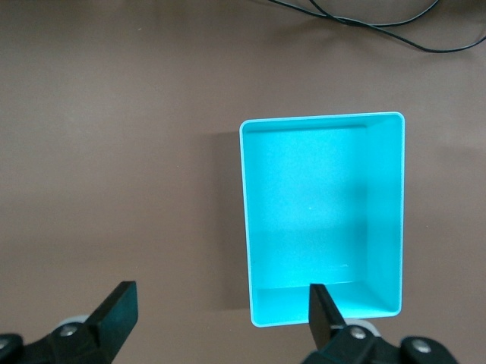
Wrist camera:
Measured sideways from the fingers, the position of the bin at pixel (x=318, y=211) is 6 inches to the right.
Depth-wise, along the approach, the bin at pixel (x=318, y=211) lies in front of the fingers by 15 inches.
